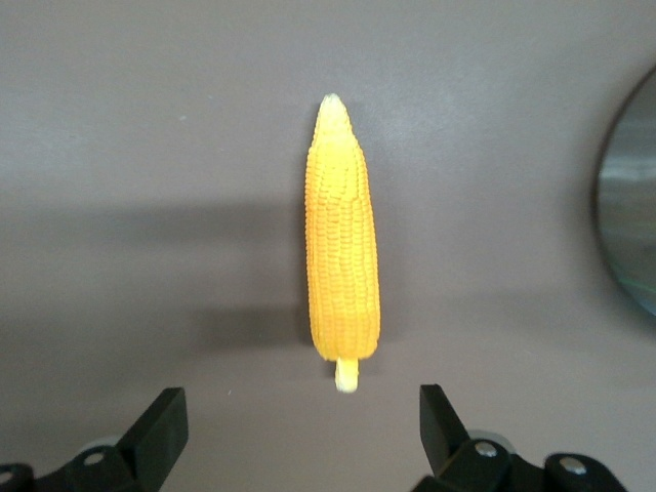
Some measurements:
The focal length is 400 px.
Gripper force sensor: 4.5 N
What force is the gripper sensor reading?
4.5 N

Find the depth of the point at (292, 408). No need to be exact. Don't use digits.
Thirteen inches

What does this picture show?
A yellow ear of corn lies on a plain grey surface, with two black gripper fingers at the bottom and part of a round, shiny object at the right edge.

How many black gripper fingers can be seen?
There are two black gripper fingers.

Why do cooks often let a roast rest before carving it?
Resting helps the meat keep more of its juices when it is cut.

I'd like the distance from the camera to the point at (264, 217). No need to be exact. Don't use digits.
Twelve inches

